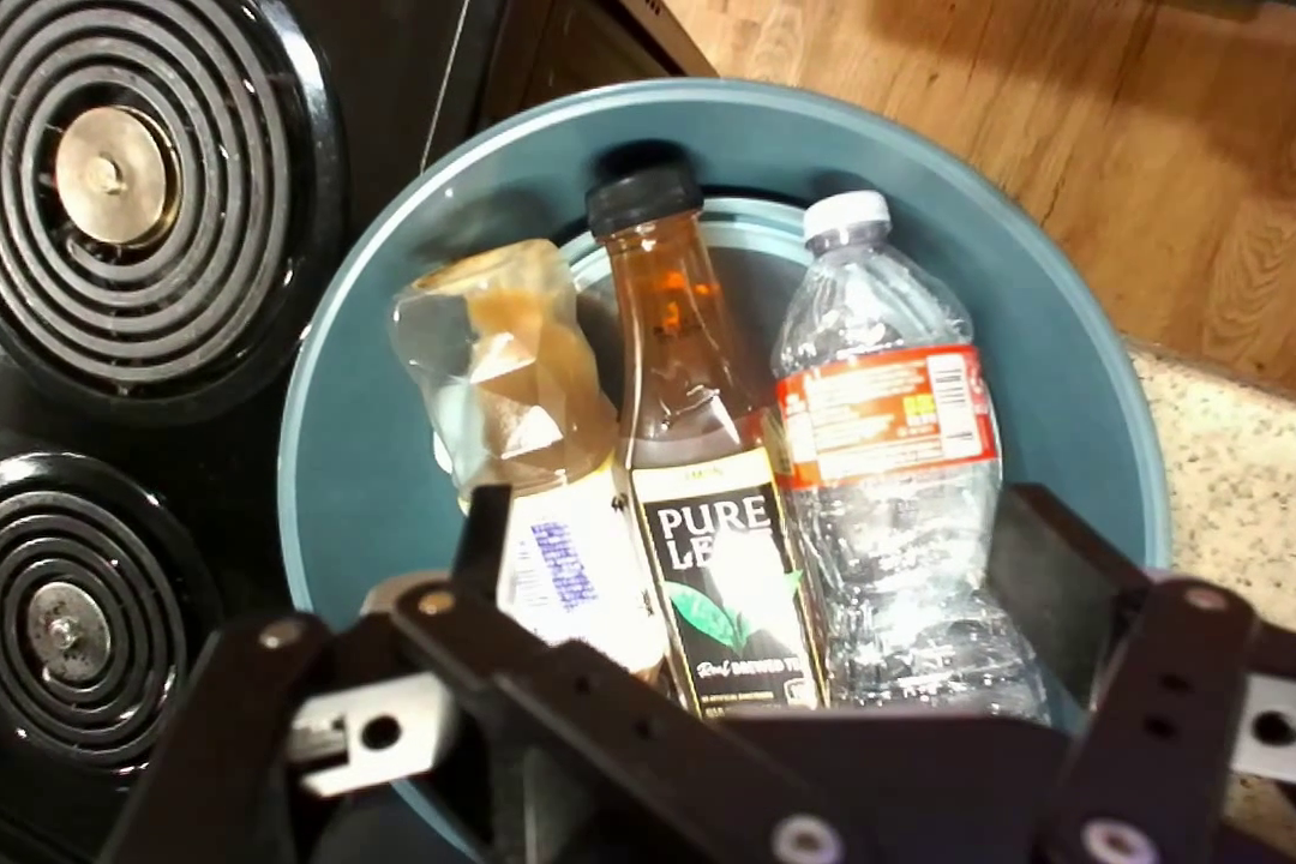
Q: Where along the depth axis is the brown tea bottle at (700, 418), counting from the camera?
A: About 30.6 centimetres
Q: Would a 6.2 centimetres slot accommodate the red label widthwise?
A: Yes
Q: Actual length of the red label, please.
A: About 6.1 centimetres
